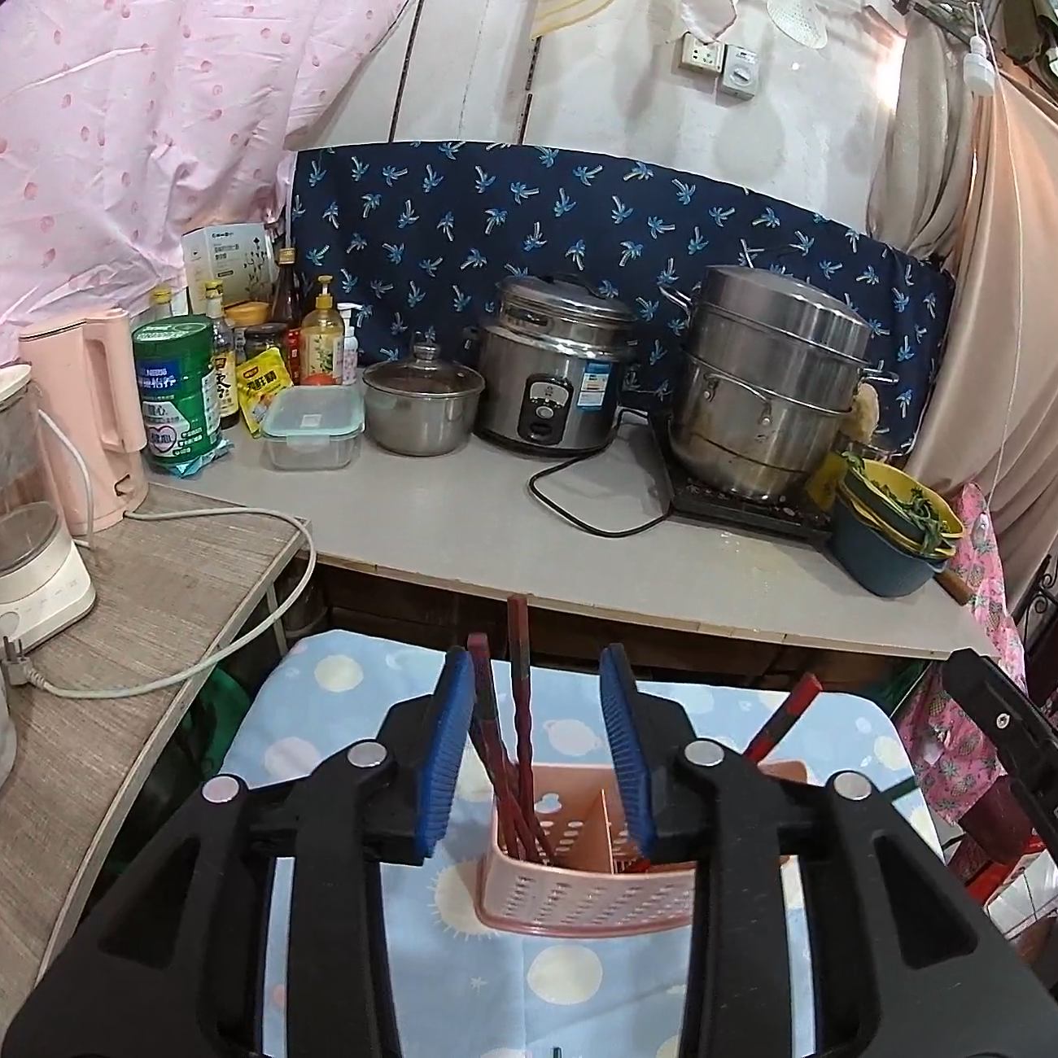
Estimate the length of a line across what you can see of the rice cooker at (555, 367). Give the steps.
Real span ~ 23.3 cm
Edges: (479, 346), (621, 386)
Apparent span = sqrt((621 - 479)**2 + (386 - 346)**2) = 148 px
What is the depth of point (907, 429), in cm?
83.9
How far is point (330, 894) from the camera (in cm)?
4.6
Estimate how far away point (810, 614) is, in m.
0.574
